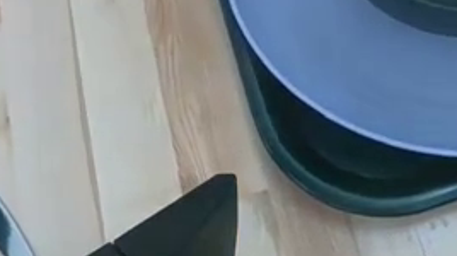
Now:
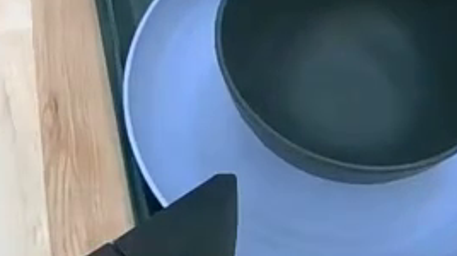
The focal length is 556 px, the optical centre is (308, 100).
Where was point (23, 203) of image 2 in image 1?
[137, 82]
